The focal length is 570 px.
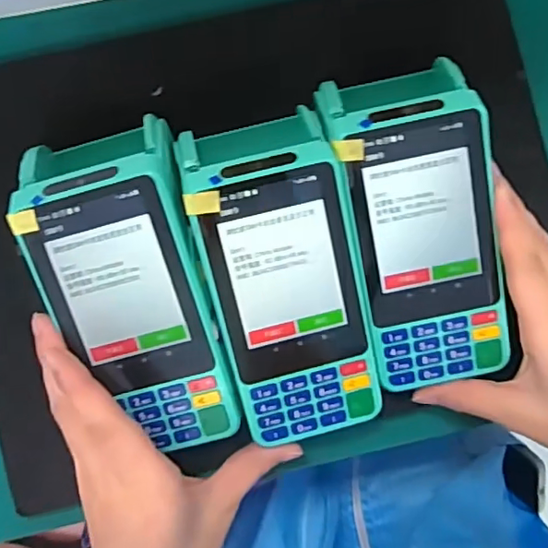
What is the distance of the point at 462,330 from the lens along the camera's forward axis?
0.299m

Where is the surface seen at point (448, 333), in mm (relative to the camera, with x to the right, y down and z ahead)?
(93, 31, 299)

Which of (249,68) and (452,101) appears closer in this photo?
(452,101)

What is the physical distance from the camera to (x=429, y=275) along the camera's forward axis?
0.293 meters

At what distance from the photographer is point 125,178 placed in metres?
0.262

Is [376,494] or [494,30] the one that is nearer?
[494,30]

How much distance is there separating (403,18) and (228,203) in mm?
193

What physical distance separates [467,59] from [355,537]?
344 mm

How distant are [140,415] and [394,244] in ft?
0.513

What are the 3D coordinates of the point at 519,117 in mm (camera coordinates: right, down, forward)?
(151, -96, 343)

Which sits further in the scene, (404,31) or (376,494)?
(376,494)

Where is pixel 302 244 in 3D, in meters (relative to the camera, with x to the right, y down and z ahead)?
(0.014, -0.015, 0.278)

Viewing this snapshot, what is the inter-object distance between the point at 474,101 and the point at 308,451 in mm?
211

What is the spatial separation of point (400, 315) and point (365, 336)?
0.022 meters

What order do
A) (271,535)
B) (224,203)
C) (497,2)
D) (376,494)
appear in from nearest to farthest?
(224,203), (497,2), (271,535), (376,494)

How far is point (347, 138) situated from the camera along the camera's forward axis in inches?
10.72

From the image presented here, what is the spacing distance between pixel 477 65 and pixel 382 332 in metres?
0.184

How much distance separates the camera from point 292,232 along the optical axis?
10.88 inches

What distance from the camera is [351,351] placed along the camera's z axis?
294mm

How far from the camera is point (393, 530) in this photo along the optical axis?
0.433 metres

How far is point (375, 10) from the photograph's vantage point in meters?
0.364

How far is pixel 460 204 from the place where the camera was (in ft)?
0.927

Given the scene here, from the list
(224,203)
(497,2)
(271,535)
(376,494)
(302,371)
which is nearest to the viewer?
(224,203)
